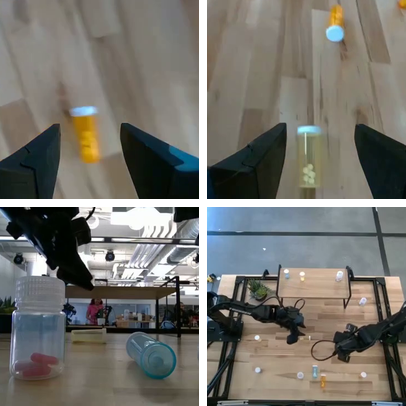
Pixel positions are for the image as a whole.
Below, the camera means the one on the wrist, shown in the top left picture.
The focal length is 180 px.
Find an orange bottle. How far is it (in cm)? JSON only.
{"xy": [86, 133], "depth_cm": 21.2}
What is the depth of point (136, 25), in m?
0.23
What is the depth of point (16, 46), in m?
0.21
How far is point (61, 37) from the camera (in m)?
0.22
